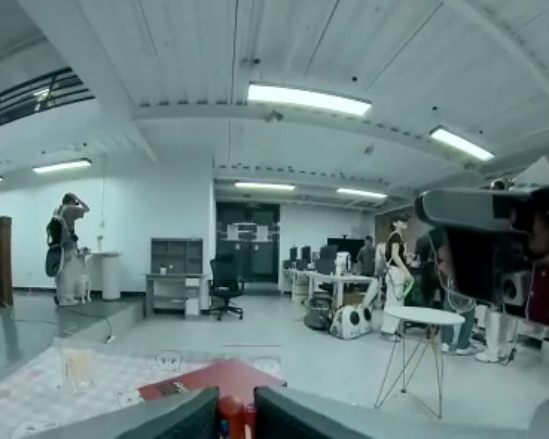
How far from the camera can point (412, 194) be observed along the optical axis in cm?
552.4

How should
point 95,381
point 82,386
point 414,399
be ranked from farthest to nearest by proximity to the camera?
point 414,399, point 95,381, point 82,386

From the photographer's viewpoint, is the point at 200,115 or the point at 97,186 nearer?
the point at 200,115

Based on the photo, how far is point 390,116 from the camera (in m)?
3.042

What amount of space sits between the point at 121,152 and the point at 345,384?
4.745m

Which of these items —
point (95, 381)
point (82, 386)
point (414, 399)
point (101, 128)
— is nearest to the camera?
point (82, 386)

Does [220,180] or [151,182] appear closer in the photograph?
[151,182]

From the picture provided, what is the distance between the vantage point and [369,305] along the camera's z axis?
2946mm

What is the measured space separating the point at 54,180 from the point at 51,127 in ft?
4.219

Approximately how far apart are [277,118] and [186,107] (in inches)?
45.37

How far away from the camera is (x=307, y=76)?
7.992 feet

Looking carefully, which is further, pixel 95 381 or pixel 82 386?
pixel 95 381

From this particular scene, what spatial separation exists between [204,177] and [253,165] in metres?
1.192

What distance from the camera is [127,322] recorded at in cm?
224.7

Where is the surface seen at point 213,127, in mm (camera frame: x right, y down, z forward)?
(-856, -1399, 3291)

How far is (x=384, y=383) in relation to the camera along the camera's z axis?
4.945ft

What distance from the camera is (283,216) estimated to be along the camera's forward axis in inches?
196.27

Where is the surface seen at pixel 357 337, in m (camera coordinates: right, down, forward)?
(1.169, 1.499, 2.699)

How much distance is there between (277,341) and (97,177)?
13.462 feet

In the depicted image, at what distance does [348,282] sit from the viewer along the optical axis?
3.125 metres

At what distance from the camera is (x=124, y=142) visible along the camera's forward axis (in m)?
3.286

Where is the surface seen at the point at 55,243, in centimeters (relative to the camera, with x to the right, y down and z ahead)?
(-291.6, 14.3, 219.9)

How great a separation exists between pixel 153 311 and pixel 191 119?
9.828 ft
